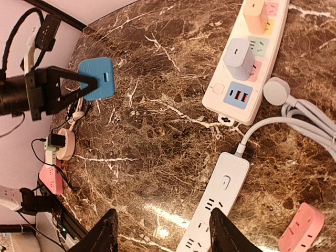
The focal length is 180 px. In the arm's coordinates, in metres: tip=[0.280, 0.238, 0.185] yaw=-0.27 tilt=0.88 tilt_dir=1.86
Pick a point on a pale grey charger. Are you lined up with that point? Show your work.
Pale grey charger: pixel (238, 51)
Spot straight below the gripper: (226, 191)
Gap right in the picture ~ 0.045 m
Gap up in the picture ~ 0.166 m
Picture right, in the arm's axes = (cos(yaw), sin(yaw)) = (cos(-0.27), sin(-0.27)) = (0.964, -0.267)
Picture up, in the arm's axes = (-sin(yaw), cos(yaw)) = (0.267, 0.964)
Move = gap right * picture right + gap up * picture up = 0.045 * (0.964, -0.267) + 0.166 * (0.267, 0.964) = (0.088, 0.148) m
Target = tip + move = (0.280, 0.238) + (0.088, 0.148) = (0.368, 0.386) m
Length of the move = sqrt(0.088**2 + 0.148**2) = 0.172 m
Lined up (within 0.02 m)? 0.172 >= 0.02, so no
